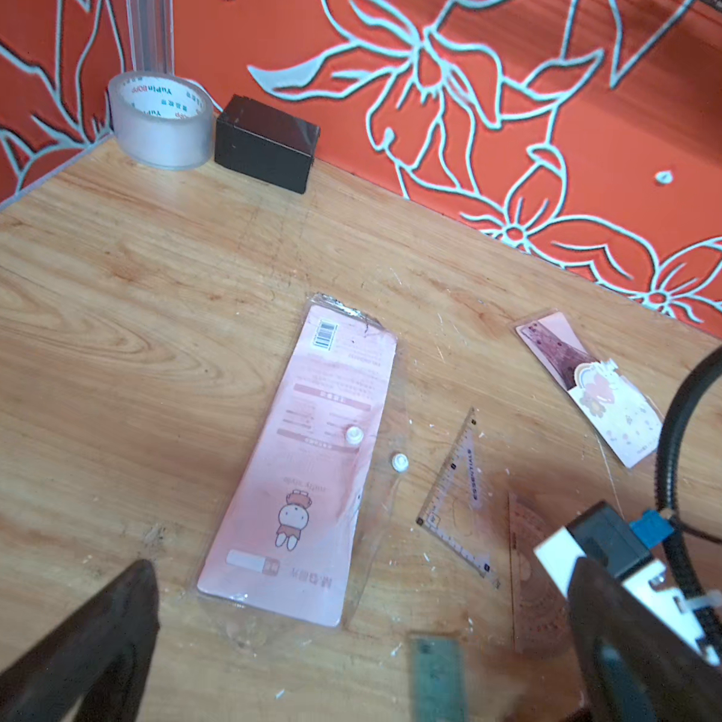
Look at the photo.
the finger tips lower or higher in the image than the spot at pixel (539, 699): Higher.
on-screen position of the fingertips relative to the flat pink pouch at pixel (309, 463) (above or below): Below.
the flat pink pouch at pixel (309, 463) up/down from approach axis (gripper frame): Down 10 centimetres.
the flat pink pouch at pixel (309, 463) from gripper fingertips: 18 centimetres.
